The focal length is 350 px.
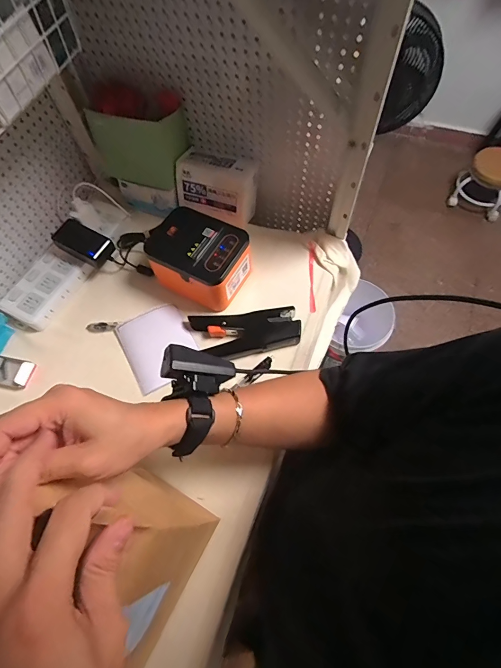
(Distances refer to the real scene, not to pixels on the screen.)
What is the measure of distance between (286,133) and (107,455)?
1.711ft

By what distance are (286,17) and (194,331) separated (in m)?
0.42

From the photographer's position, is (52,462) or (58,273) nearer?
(52,462)

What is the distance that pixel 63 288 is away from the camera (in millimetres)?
586

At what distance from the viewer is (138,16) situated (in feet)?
1.56

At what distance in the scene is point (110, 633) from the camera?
0.18 metres

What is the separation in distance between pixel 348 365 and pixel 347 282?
0.26 m

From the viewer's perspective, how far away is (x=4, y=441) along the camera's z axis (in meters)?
0.24

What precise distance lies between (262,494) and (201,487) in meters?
0.08

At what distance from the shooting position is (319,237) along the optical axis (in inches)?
23.94

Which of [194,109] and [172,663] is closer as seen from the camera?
[172,663]

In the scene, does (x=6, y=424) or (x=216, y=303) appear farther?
(x=216, y=303)

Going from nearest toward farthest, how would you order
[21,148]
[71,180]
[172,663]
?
[172,663] → [21,148] → [71,180]

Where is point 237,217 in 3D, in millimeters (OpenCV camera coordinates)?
(-24, -210, 627)

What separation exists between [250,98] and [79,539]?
57.6 centimetres

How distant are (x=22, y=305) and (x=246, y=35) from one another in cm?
50.9

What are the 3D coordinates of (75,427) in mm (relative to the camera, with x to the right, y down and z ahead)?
(-129, 69, 256)

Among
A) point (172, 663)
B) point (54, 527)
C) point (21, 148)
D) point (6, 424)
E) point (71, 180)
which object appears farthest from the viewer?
point (71, 180)

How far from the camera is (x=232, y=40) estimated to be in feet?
1.50

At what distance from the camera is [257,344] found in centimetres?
52.7

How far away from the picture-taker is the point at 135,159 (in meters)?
0.59

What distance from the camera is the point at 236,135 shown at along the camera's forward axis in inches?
22.96

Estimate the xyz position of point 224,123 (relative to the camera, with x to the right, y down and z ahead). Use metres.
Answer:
(-0.043, -0.346, 0.573)
